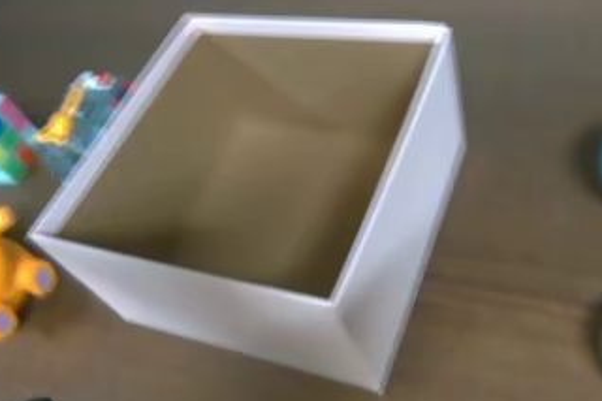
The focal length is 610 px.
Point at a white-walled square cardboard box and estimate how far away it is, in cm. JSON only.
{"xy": [239, 219], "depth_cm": 43.7}
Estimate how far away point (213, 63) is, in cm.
43.7
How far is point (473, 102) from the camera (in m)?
0.457
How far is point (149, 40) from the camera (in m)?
0.612
